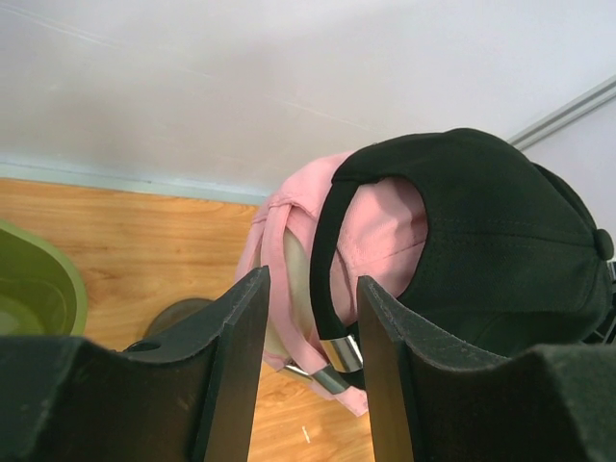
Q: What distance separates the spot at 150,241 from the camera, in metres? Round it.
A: It's roughly 0.57 m from the lens.
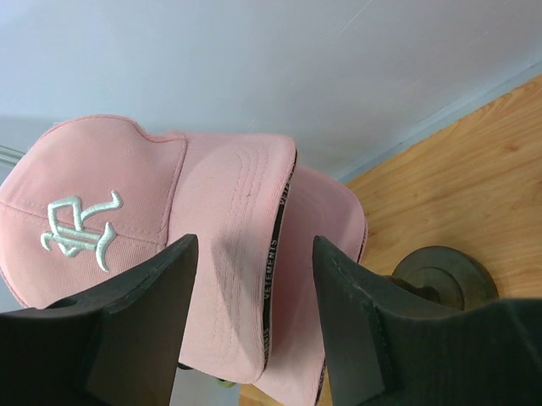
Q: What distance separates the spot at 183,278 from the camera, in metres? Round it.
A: It's roughly 0.12 m from the lens.
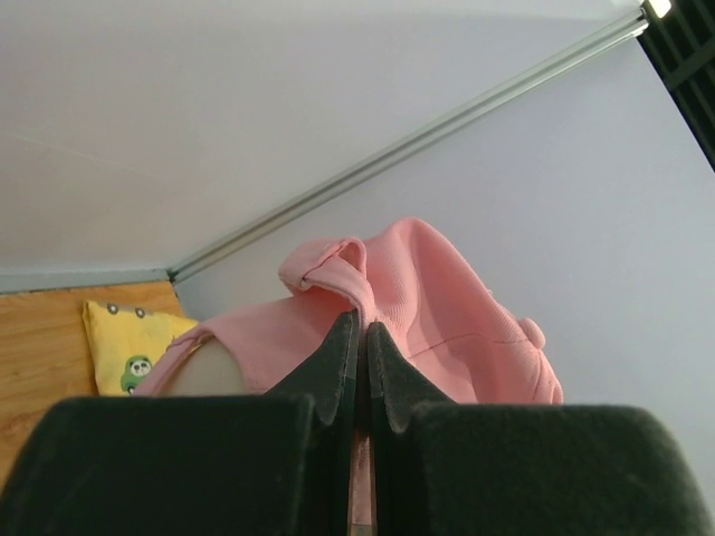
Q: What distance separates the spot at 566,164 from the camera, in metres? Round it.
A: It's roughly 0.74 m from the lens.
